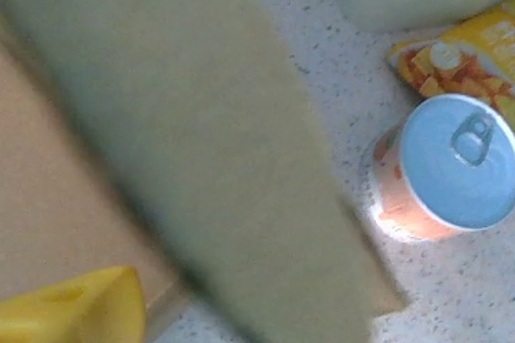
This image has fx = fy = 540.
Prompt: The small can at pixel [453, 171] is how far from the camera?
Response: 28.6 cm

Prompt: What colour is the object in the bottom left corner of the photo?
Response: Yellow

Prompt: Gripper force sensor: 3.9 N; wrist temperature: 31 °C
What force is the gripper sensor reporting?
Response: 3.9 N

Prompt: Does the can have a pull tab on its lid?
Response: Yes, it does

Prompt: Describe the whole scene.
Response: A speckled pale surface holds a can with a ring-pull lid, next to a yellow packet with food pictured on it. A blurry greenish-brown flap or panel crosses the middle of the view, with a brown cardboard-like surface to its left. Part of a yellow object shows at the lower left.

Prompt: how much to nudge the hand left or right for the small can at pixel [453, 171]
Response: right: 6.6 cm

